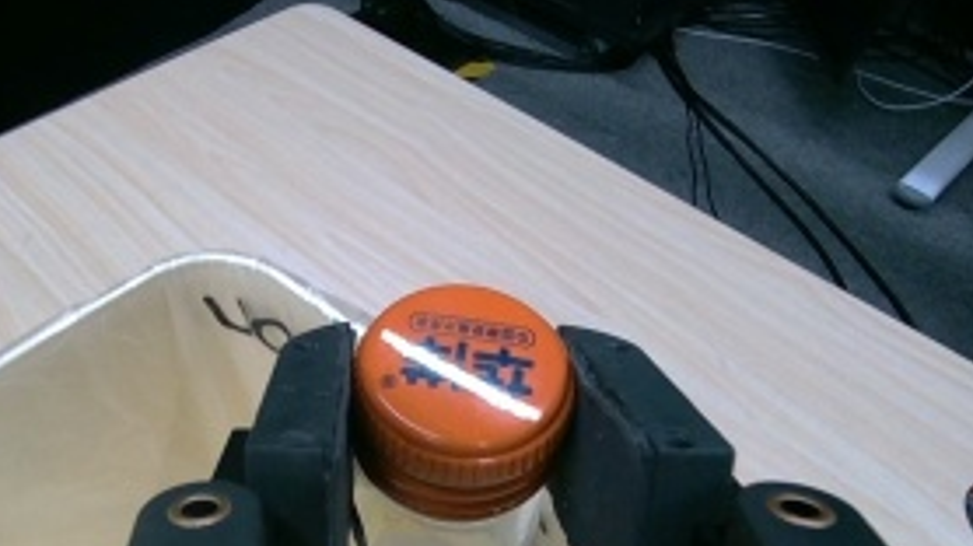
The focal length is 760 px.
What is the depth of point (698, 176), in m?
1.476
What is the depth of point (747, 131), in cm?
157.5
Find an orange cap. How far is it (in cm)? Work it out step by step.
Position in the image: (463, 379)
Edge pixels: (358, 400), (572, 400)
Apparent size = 572 − 358 = 214 px
Real size ≈ 2.5 cm
Depth = focal length × real size / apparent size = 760 × 2.5 / 214 = 8.9 cm
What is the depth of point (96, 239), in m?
0.415
